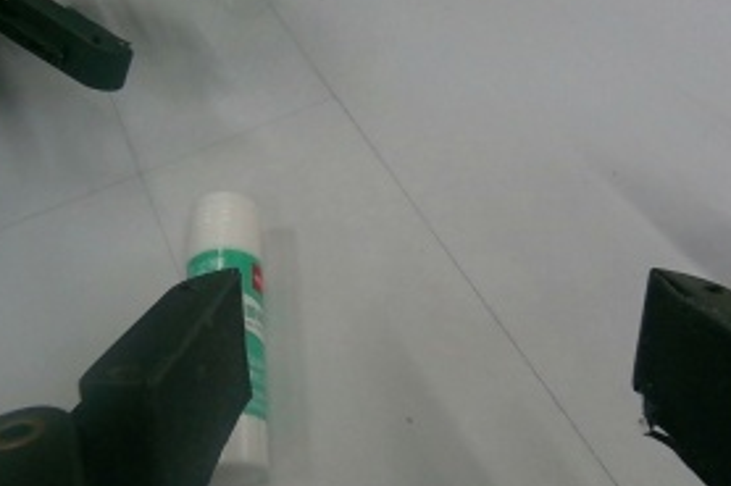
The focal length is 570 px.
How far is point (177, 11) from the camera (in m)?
0.300
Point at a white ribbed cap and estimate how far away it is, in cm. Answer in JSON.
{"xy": [222, 219], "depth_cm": 19.3}
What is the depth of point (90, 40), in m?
0.189
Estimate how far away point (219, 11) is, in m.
0.299
